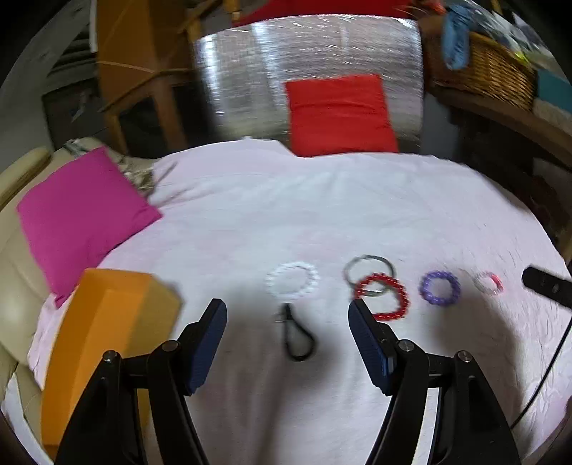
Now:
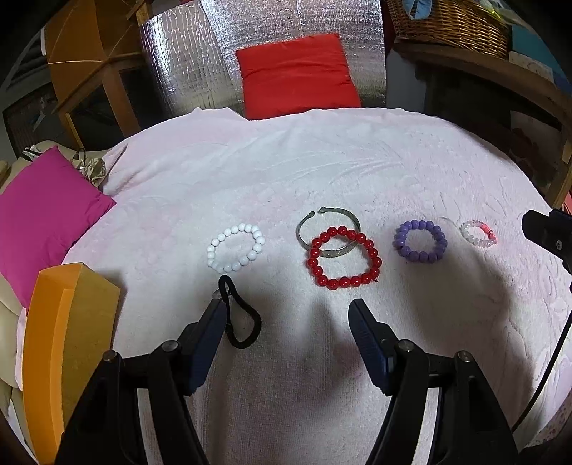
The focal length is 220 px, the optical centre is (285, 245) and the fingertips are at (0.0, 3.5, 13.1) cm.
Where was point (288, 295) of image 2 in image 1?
[337, 323]
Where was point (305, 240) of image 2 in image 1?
[351, 281]
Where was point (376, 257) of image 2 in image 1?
[404, 298]
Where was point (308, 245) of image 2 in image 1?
[353, 285]
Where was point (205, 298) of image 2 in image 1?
[264, 319]
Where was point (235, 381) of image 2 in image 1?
[289, 387]
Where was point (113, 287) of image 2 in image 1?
[174, 299]
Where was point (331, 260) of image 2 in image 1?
[371, 299]
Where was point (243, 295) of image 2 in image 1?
[301, 320]
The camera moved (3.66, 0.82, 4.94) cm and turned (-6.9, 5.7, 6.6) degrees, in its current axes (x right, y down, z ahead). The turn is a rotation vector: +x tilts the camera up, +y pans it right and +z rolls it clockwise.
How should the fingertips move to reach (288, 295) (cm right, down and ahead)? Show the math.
In image 1: (337, 323)
Lens distortion: too large to triangulate
Estimated depth ≈ 17.8 cm
Right of the camera = (x - centre x) × depth / focal length = (288 - 285) × 17.8 / 220 = 0.2 cm
Down from the camera = (y - centre y) × depth / focal length = (295 - 245) × 17.8 / 220 = 4.0 cm
From the fingertips = (right, down, depth) - fingertips = (0.2, 4.0, 17.8) - (0.0, 3.5, 13.1) = (0.2, 0.5, 4.7) cm
Would closing now pinch that exact spot? no
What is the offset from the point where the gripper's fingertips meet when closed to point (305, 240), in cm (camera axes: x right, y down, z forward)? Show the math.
In image 1: (351, 281)
Lens distortion: too large to triangulate
Estimated depth ≈ 21.2 cm
Right of the camera = (x - centre x) × depth / focal length = (305 - 285) × 21.2 / 220 = 1.9 cm
Down from the camera = (y - centre y) × depth / focal length = (240 - 245) × 21.2 / 220 = -0.5 cm
From the fingertips = (right, down, depth) - fingertips = (1.9, -0.5, 21.2) - (0.0, 3.5, 13.1) = (1.9, -4.0, 8.1) cm
Would closing now pinch that exact spot? no
